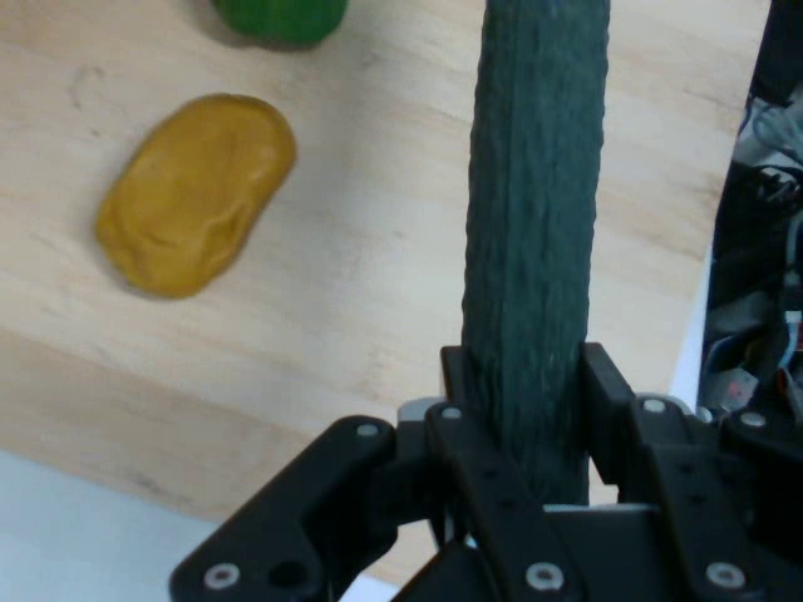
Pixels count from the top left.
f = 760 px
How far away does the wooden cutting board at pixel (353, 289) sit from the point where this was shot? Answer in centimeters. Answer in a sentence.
The distance from the camera to the wooden cutting board at pixel (353, 289) is 34.3 centimeters.
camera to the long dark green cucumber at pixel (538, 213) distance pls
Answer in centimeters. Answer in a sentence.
Relative to the camera, the long dark green cucumber at pixel (538, 213) sits at a depth of 17.6 centimeters.
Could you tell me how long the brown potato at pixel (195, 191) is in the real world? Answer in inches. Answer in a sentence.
End to end, the brown potato at pixel (195, 191) spans about 3.6 inches.
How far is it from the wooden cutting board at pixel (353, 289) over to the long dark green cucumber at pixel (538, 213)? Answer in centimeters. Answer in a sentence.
The vector from the wooden cutting board at pixel (353, 289) to the long dark green cucumber at pixel (538, 213) has a length of 17.6 centimeters.
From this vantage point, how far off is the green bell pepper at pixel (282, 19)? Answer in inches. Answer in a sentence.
The depth of the green bell pepper at pixel (282, 19) is 13.3 inches.
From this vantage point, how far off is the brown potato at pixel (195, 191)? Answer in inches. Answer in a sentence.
The distance from the camera to the brown potato at pixel (195, 191) is 11.7 inches.
